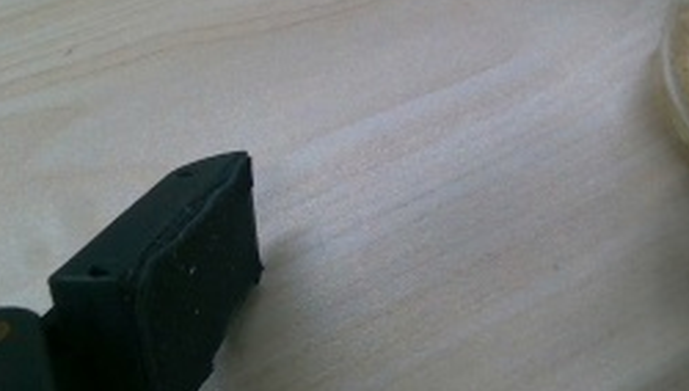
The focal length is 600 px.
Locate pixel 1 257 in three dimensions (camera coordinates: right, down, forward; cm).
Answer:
(-6.0, 1.1, 11.7)

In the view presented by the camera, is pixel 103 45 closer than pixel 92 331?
No

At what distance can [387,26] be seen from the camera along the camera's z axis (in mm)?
128

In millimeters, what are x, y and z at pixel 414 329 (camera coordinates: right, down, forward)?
(12, 22, 101)

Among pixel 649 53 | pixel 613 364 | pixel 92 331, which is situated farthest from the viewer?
pixel 649 53

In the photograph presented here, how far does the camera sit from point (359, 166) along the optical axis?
0.115 meters

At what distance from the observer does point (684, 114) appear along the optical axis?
0.355 ft

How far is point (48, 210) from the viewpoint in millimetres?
119

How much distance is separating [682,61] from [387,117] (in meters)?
0.062

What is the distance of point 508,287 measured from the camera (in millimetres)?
101

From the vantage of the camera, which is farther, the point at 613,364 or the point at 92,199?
the point at 92,199

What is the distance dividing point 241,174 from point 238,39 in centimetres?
5.3

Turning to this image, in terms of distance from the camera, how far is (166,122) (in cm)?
12.5

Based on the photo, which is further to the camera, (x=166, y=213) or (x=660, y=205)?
(x=660, y=205)

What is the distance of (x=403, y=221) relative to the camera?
109 millimetres

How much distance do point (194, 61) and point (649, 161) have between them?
94mm

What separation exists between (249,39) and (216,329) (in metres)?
0.070

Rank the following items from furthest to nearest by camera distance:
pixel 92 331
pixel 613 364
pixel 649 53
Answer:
pixel 649 53 → pixel 613 364 → pixel 92 331

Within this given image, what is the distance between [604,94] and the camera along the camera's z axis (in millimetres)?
114

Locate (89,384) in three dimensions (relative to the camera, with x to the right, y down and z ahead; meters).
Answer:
(-0.026, 0.020, 0.069)

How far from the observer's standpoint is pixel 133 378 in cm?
6.8
